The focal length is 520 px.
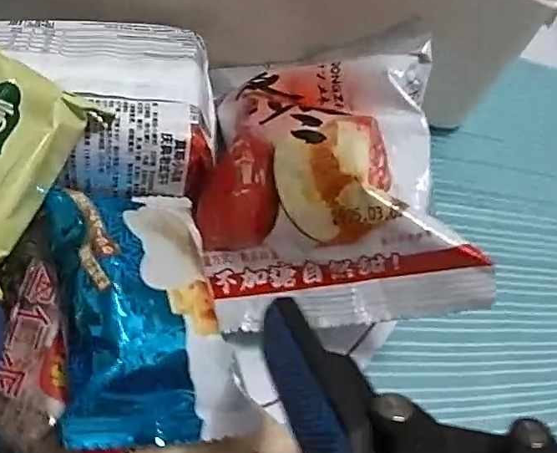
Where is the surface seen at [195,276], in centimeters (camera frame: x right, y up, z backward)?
(-2.1, -1.3, -13.3)

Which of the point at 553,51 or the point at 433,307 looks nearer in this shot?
the point at 433,307

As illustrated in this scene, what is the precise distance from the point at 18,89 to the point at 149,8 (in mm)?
75

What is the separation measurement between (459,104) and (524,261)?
73mm

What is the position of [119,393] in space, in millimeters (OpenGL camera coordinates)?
(-33, -38, -106)

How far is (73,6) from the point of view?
17.4 cm

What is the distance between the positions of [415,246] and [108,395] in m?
0.086

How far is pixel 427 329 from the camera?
7.09 inches

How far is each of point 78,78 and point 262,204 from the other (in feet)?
0.231

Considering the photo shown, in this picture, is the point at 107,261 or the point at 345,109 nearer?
the point at 107,261

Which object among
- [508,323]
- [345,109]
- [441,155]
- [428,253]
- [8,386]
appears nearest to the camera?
[8,386]

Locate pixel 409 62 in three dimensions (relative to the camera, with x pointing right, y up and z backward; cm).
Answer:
(4.8, 5.4, -16.7)

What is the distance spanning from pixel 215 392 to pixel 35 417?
44mm

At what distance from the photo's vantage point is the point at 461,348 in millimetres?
180

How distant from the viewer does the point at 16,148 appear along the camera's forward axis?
11.6 cm

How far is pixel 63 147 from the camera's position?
4.98 inches

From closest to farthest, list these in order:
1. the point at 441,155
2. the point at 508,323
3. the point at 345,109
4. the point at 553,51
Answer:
the point at 345,109 → the point at 508,323 → the point at 441,155 → the point at 553,51

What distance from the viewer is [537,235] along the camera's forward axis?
8.56 inches

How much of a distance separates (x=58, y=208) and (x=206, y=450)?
77 mm

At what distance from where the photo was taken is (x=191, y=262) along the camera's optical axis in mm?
136

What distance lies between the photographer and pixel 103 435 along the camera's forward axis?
0.100 meters

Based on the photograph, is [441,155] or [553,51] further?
[553,51]

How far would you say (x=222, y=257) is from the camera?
15.3cm
